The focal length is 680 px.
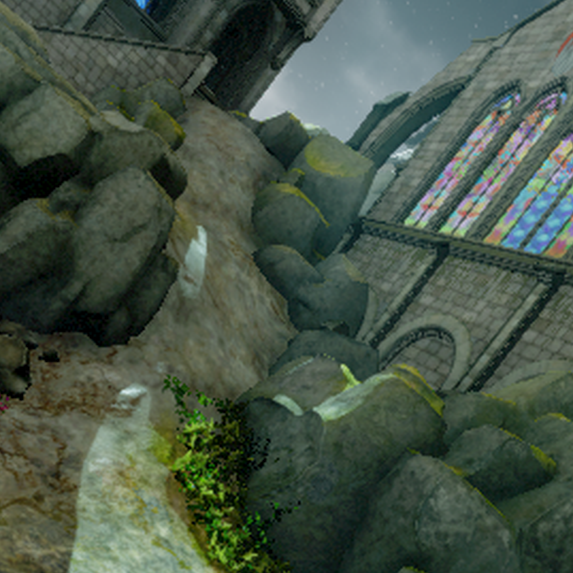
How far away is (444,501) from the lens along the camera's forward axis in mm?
12203

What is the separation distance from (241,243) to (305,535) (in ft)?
39.9

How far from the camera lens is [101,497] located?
1133cm

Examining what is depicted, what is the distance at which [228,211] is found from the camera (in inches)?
953

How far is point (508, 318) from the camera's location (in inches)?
774

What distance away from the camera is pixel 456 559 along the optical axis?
1176 centimetres

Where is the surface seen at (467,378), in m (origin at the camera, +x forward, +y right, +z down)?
(19.26, 5.08, 2.69)

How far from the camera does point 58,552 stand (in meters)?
9.41

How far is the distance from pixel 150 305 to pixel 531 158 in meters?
14.8

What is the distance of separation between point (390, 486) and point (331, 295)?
36.8 feet

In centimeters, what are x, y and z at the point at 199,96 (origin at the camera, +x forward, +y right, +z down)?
(2929, -355, -719)

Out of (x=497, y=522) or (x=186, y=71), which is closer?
(x=497, y=522)

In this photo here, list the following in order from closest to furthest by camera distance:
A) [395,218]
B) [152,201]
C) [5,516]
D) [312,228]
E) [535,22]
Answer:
[5,516] < [152,201] < [312,228] < [395,218] < [535,22]

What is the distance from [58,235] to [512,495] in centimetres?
1083

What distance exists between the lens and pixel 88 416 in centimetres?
1304

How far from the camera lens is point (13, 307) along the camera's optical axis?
1476 centimetres

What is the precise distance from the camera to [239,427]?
52.2ft

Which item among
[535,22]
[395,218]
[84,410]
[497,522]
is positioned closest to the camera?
[497,522]

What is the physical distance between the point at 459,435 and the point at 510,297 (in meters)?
7.20

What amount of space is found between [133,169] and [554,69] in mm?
17631

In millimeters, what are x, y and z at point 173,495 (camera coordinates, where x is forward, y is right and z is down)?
(12603, -2195, 4058)

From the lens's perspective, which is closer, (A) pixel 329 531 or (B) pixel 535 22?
(A) pixel 329 531

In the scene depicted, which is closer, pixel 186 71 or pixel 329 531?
pixel 329 531
